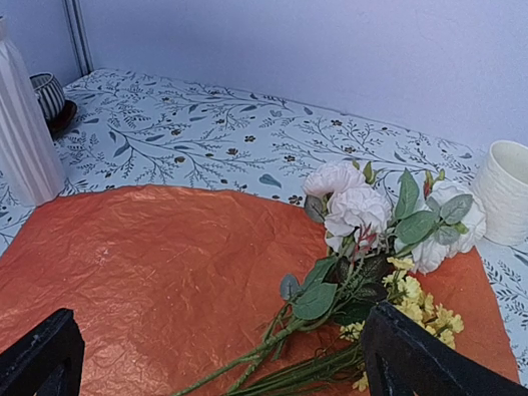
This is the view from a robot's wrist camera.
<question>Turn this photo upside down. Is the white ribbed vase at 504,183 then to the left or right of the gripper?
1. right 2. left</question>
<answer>2.</answer>
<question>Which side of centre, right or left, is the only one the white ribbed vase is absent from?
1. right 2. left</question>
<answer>2.</answer>
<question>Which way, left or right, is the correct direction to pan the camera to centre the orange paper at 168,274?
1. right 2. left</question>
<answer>2.</answer>
